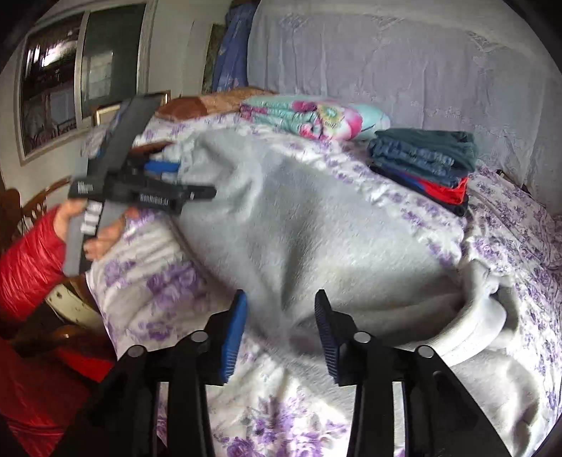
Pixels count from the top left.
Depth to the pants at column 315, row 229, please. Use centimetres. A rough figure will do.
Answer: 20
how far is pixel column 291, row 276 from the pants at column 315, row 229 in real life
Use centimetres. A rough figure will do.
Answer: 5
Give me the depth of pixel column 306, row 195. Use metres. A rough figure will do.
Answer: 0.23
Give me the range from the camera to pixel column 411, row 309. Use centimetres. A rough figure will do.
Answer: 15
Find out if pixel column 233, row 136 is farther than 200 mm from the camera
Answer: yes
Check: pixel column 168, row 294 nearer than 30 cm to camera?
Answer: yes
